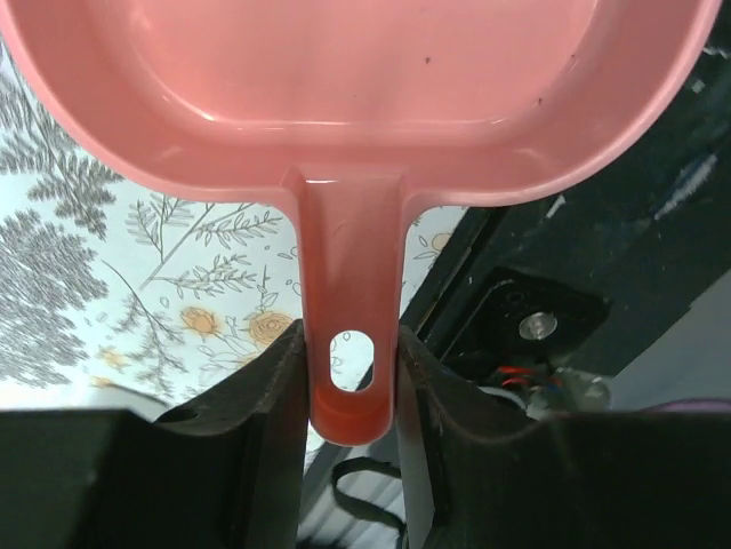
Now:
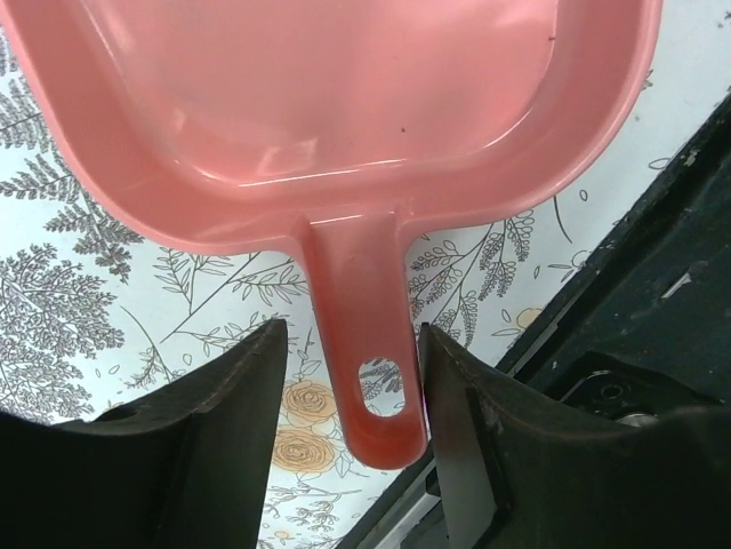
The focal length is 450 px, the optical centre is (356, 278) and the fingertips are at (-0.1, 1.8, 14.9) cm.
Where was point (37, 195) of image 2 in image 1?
[18, 170]
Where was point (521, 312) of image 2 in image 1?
[434, 237]
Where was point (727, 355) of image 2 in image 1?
[601, 260]
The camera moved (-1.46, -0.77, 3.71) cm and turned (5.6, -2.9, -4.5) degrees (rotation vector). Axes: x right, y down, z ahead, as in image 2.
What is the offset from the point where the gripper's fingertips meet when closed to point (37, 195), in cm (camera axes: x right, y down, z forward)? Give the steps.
Same point in image 1: (18, 170)
Lens distortion: small
Corrected for the turn = (18, 170) rotated by (-5.6, 2.9, 4.5) degrees = (66, 195)
Disparity in x = 66 - 37 = 29 px
Pixels from centre = 66 - 356 = -290 px
Depth = (focal length · move right - pixels from centre · move ahead) / disparity = (450 · (-1.46) - (-290) · 3.71) / 29 = (-657 - (-1075.9)) / 29 = 418.9 / 29 = 14.4 cm
Right of the camera ≈ -10.4 cm
Down from the camera ≈ -2.8 cm
Offset = (right, down, depth) - fingertips = (-10.4, -2.8, 14.4) - (-0.1, 1.8, 14.9) = (-10.3, -4.6, -0.5) cm
Between the fingers? no
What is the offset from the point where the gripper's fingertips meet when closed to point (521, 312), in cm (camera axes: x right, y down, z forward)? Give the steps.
Same point in image 1: (434, 237)
Lens distortion: small
Corrected for the turn = (434, 237) rotated by (-5.6, 2.9, 4.5) degrees = (459, 288)
Disparity in x = 459 - 521 = -62 px
Pixels from centre = 459 - 356 = 103 px
Depth = (focal length · move right - pixels from centre · move ahead) / disparity = (450 · (-1.46) - 103 · 3.71) / (-62) = (-657 - 382.13) / (-62) = -1039.13 / (-62) = 16.8 cm
Right of the camera = (x - centre x) · depth / focal length = (521 - 356) · 16.8 / 450 = 6.2 cm
Down from the camera = (y - centre y) · depth / focal length = (312 - 278) · 16.8 / 450 = 1.3 cm
Offset = (right, down, depth) - fingertips = (6.2, 1.3, 16.8) - (-0.1, 1.8, 14.9) = (6.3, -0.5, 1.9) cm
Between the fingers? no
